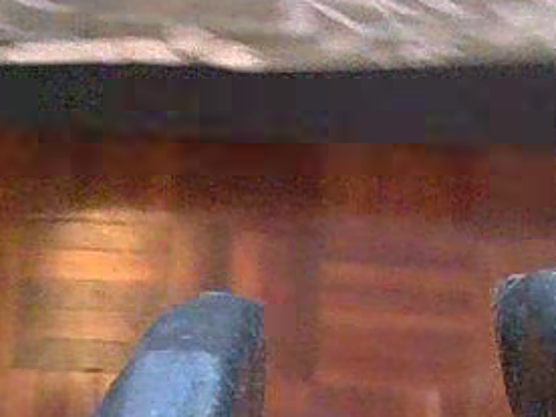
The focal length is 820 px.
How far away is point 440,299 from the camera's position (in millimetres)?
672

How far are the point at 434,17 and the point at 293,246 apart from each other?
33.6 centimetres

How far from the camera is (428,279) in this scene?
0.676 metres

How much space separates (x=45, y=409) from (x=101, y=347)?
69 millimetres

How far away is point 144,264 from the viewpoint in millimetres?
704

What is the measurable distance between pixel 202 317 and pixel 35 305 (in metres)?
0.657

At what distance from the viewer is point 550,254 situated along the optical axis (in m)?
0.668

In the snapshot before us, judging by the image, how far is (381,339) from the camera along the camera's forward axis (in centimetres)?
67.1

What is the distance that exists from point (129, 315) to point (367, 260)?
207mm

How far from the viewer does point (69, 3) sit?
0.412 meters

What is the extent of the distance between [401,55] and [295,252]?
0.300 meters

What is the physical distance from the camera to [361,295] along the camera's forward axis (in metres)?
0.679

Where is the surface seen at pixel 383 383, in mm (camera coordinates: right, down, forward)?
(88, 148, 664)

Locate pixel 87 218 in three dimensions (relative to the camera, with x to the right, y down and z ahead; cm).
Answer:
(-16.3, 1.0, 71.4)

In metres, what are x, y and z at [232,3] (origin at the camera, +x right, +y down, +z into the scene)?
(-0.021, -0.097, 0.394)

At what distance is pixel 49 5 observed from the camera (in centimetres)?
41.6

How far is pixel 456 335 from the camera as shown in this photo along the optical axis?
2.183 feet
